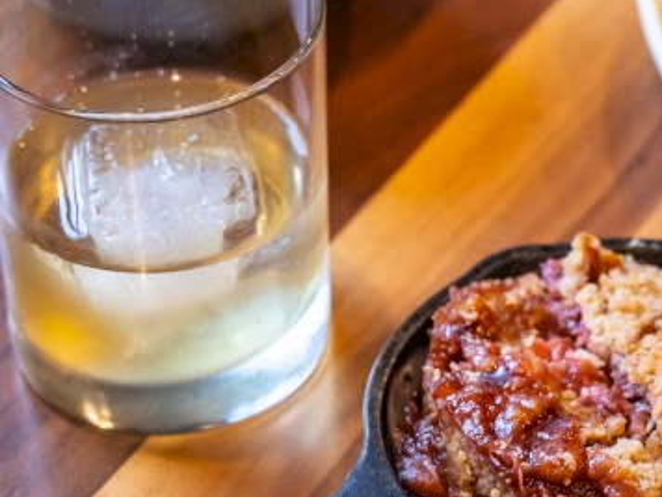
- camera depth of the ice cube: 609 millimetres
- distance camera to point (15, 51): 627 millimetres
- point (88, 421) depth (from camera): 635 millimetres
- closer: point (119, 410) or point (489, 36): point (119, 410)
- point (88, 421) distance from the ice cube seen at (164, 190): 75 millimetres
